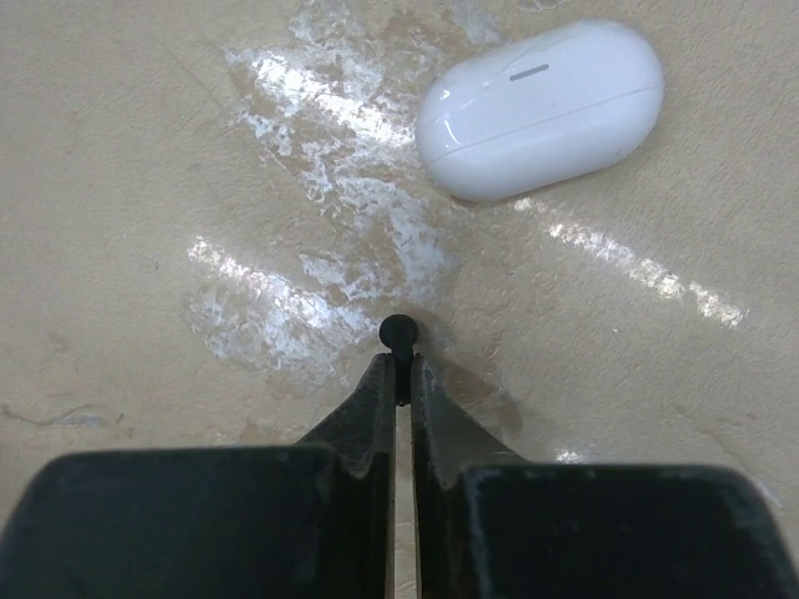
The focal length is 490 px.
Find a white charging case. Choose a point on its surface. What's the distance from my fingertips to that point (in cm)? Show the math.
Where the fingertips would meet: at (404, 366), depth ≈ 14.9 cm
White charging case: at (547, 109), depth ≈ 12.6 cm
Forward = object depth − fingertip depth = 12.6 − 14.9 = -2.3 cm
Right of the fingertips ≈ 3.7 cm
Down from the fingertips ≈ -6.9 cm
Total distance = √(forward² + right² + down²) = √((-2.3)² + 3.7² + (-6.9)²) = 8.2 cm
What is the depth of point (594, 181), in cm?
14.9
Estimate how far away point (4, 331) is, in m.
0.191
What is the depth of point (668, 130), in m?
0.144
